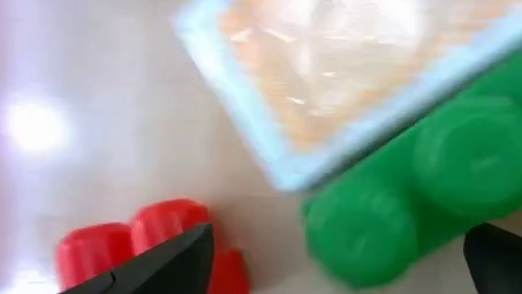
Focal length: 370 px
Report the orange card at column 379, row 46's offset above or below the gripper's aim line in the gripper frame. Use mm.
Just 53 millimetres up.
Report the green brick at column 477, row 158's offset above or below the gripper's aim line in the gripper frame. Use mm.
Just 35 millimetres up.
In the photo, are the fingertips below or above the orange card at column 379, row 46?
In the photo, the fingertips are below the orange card at column 379, row 46.
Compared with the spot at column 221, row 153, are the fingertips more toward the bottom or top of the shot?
The fingertips are nearer the bottom of the shot than the spot at column 221, row 153.
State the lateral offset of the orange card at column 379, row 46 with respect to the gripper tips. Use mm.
About 10 millimetres right.
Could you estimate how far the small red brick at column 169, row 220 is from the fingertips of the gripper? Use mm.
55 millimetres.
